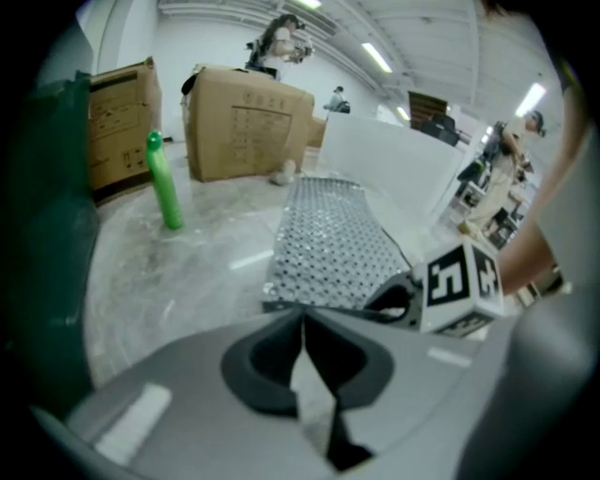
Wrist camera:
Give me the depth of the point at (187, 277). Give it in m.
About 0.217 meters.
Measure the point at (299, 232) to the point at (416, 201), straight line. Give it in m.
About 1.196 meters.
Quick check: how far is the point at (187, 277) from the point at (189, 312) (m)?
About 0.070 meters.
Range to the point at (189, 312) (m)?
About 0.177 meters.
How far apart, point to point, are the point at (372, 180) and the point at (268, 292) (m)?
About 1.413 meters.
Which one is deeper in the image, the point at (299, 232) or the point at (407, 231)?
The point at (407, 231).
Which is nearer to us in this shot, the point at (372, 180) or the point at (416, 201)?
The point at (416, 201).
